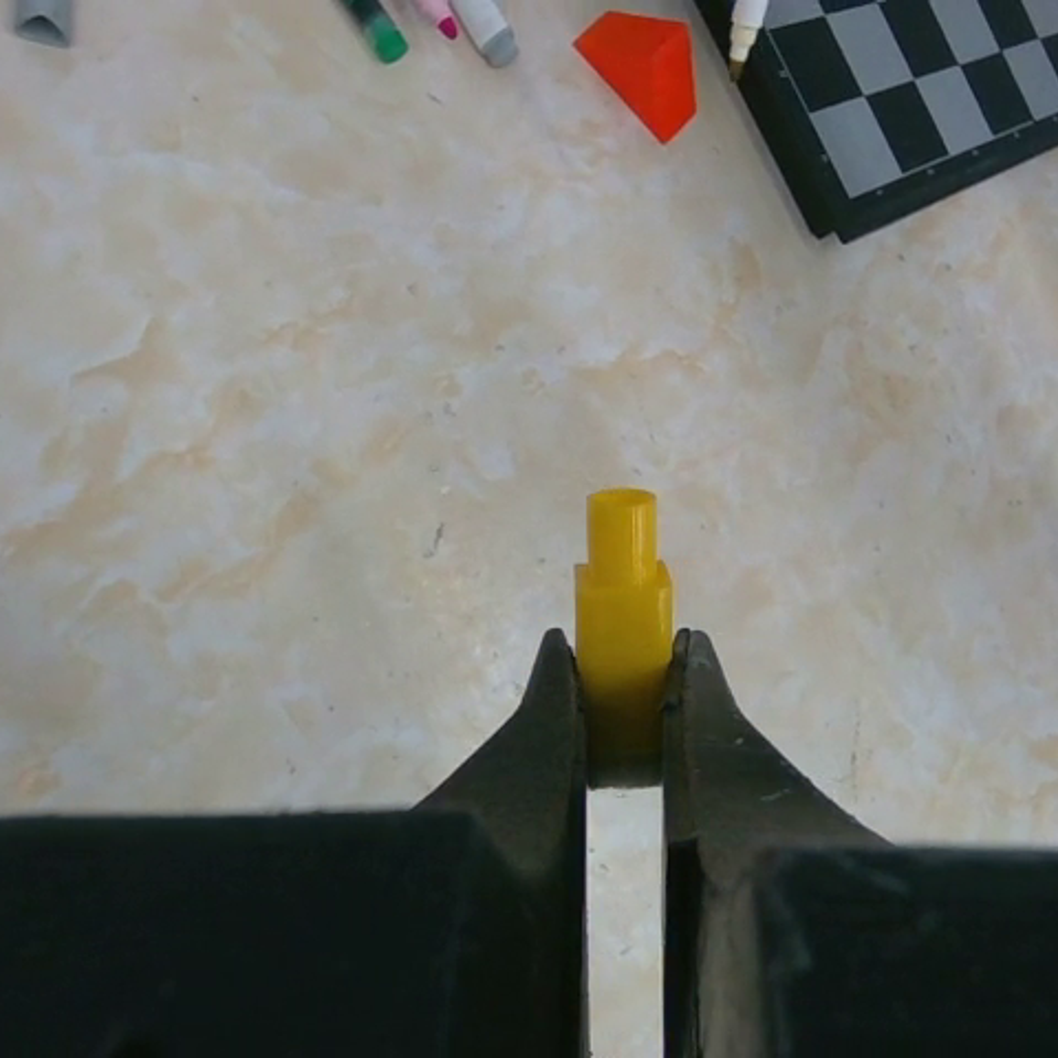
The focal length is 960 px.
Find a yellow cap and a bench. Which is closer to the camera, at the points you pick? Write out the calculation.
Yellow cap: pixel (622, 591), depth: about 12.3 cm
Bench: pixel (239, 441), depth: about 25.8 cm
Depths: 12.3 < 25.8
Answer: yellow cap
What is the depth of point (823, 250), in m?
0.387
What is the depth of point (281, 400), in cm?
26.5
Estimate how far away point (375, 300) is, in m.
0.285
